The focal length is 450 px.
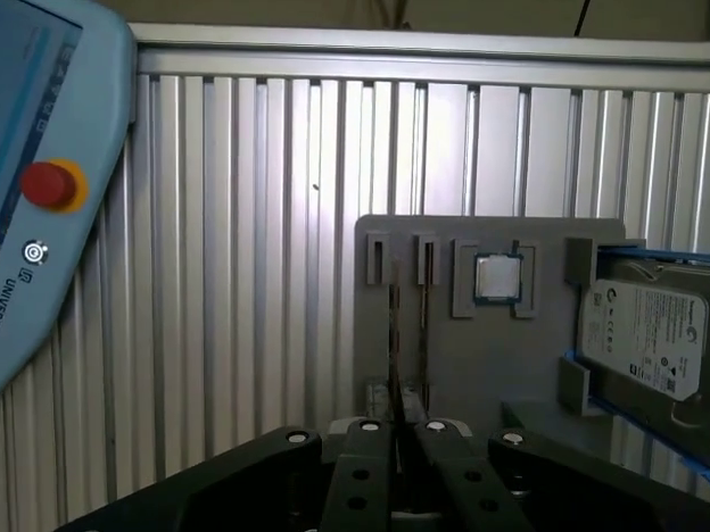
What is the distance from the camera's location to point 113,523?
74 millimetres

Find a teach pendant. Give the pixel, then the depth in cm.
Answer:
(40, 188), 28.9 cm

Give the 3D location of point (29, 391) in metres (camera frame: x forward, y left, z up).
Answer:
(0.353, 0.258, -0.100)

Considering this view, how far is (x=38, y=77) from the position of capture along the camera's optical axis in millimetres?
304

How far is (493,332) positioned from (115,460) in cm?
31.9

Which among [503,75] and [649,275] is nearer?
[649,275]

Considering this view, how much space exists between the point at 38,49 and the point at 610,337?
16.88 inches

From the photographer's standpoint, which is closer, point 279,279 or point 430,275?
point 430,275

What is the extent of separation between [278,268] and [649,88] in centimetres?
31.3

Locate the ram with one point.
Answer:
(395, 357)

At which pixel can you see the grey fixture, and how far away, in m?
(495,368), 0.344 m

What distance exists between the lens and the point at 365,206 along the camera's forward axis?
0.342 meters

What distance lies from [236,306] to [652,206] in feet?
1.088

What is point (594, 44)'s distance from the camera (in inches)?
13.01

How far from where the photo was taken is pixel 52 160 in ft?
1.002

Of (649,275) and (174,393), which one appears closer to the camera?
(649,275)

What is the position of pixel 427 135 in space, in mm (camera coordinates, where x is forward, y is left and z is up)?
(338, -54, 98)

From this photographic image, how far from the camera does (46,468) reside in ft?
1.176

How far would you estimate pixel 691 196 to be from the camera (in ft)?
1.125

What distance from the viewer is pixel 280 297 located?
1.140 feet
